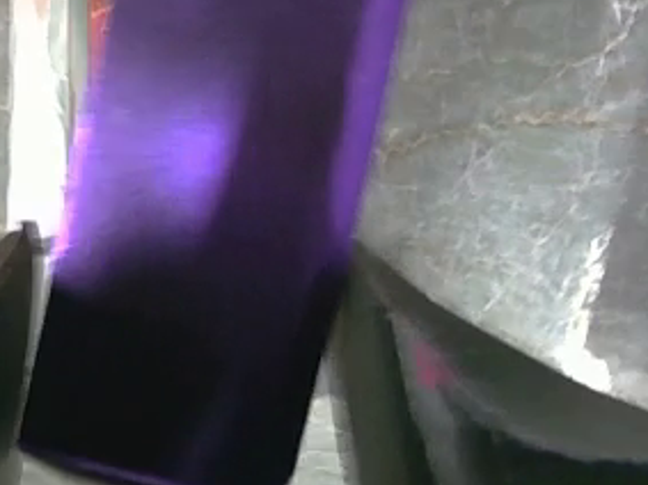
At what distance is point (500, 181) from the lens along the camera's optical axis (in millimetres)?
280

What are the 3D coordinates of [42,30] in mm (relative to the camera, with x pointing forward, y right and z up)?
(338, -111, 84)

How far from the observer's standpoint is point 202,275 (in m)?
0.120

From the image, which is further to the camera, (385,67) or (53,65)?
(53,65)

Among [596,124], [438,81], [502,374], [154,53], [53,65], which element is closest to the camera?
[502,374]

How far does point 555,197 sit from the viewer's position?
0.270m

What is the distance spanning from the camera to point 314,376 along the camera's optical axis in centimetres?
12.6

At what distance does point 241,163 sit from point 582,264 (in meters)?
0.168

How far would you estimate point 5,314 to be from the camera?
122 mm

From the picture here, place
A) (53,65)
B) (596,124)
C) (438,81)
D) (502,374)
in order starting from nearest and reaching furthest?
1. (502,374)
2. (596,124)
3. (438,81)
4. (53,65)

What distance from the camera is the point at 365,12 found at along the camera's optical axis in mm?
121

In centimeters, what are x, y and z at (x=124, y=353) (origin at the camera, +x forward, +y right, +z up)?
(12.0, -2.7, -1.5)

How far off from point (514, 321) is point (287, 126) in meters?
0.169

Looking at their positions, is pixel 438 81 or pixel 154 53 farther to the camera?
pixel 438 81

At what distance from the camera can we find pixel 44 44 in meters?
0.337

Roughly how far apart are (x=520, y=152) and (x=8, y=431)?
7.51 inches

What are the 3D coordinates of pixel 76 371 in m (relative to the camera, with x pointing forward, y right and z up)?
(0.119, -0.033, -0.017)

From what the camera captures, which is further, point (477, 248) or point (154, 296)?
point (477, 248)

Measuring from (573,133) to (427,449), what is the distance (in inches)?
7.50

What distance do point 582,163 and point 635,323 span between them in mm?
46

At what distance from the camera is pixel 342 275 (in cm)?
12.6

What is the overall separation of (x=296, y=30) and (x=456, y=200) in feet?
0.569

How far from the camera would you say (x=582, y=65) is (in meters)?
0.268
